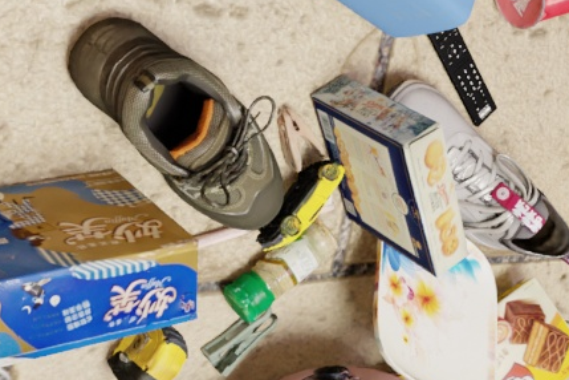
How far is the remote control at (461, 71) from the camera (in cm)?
117.9
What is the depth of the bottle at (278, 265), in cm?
111.4
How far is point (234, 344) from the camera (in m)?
1.111
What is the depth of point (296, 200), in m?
1.069
